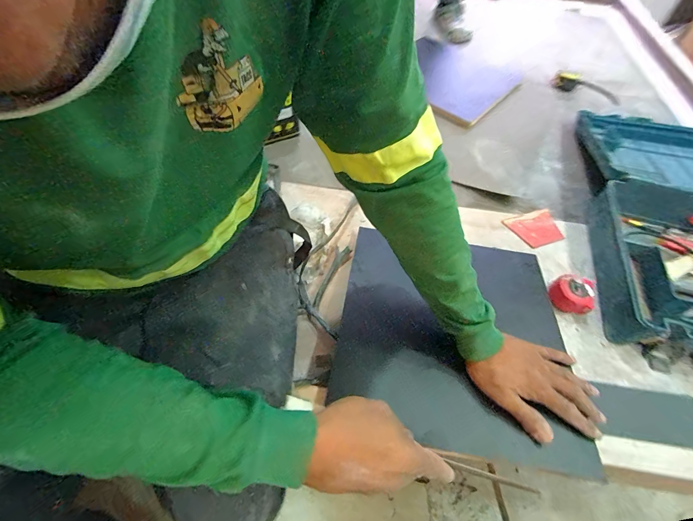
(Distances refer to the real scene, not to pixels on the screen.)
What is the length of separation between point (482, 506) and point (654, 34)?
1.681 meters

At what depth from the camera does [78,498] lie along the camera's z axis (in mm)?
469

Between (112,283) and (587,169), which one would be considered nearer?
(112,283)

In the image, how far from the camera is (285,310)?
0.456 meters

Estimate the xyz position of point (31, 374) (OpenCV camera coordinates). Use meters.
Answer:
(-0.210, 0.076, 0.216)

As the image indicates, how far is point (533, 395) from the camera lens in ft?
1.410

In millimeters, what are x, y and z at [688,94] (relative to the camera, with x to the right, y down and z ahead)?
(1079, -523, 1021)

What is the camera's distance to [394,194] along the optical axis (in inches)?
14.62

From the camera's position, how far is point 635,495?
743 mm

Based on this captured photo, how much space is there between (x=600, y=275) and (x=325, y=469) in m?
0.648

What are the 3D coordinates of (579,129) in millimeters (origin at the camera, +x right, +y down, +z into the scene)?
(611, -343, 847)

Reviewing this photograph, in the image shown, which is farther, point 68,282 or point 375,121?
point 68,282

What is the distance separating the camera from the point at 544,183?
0.771 m

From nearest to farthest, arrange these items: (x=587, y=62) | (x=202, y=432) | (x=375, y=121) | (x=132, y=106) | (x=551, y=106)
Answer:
(x=132, y=106) < (x=202, y=432) < (x=375, y=121) < (x=551, y=106) < (x=587, y=62)

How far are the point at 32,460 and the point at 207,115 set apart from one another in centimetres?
26.2

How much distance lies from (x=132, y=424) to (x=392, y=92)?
0.327 meters

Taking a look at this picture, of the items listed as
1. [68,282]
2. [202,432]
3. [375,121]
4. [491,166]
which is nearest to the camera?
[202,432]

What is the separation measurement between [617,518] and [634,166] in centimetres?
81.9

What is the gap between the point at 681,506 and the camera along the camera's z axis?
0.735 metres

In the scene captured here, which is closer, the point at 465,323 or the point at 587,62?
the point at 465,323

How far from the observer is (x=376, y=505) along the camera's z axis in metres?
0.714

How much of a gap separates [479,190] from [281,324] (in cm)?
56.9

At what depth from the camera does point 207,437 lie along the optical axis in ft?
0.792
